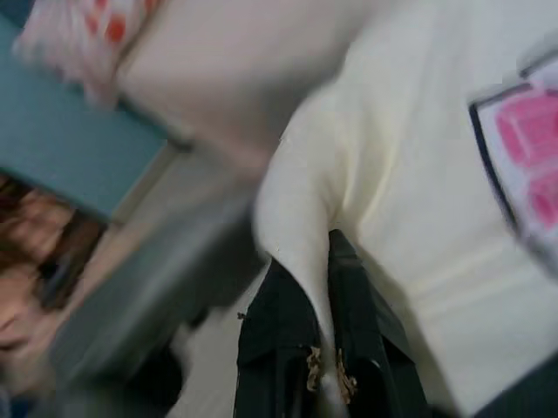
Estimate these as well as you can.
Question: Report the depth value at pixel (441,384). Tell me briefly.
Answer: Its depth is about 3 inches.

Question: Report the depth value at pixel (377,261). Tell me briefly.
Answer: Its depth is about 4 inches.

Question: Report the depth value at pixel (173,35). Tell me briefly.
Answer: Its depth is about 33 inches.

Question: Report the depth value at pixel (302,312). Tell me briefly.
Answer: Its depth is about 3 inches.

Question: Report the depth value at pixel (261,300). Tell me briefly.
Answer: Its depth is about 3 inches.

